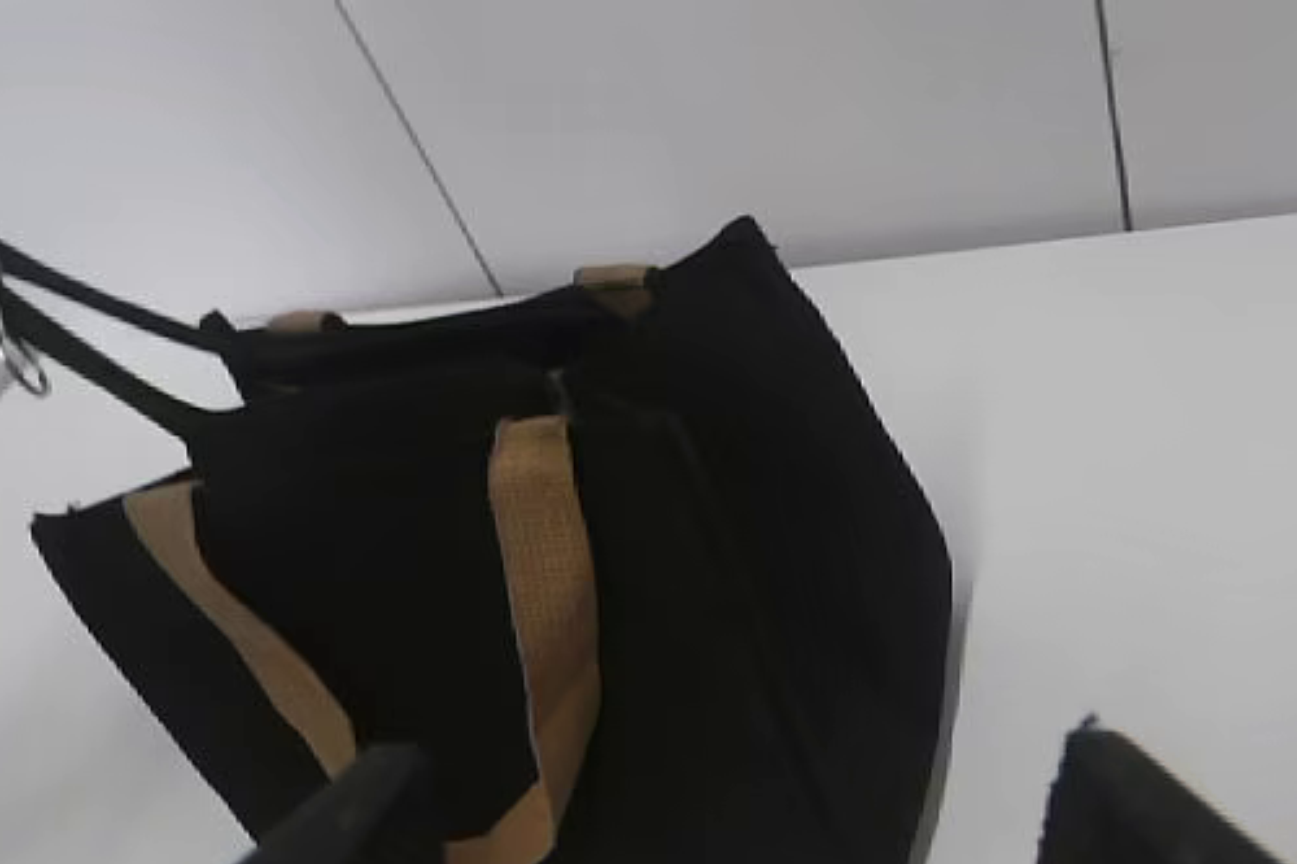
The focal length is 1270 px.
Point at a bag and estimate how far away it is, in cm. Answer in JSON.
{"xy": [597, 543], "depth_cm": 35.8}
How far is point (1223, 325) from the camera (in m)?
0.55
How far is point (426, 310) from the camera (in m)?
0.81
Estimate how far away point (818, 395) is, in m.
0.41
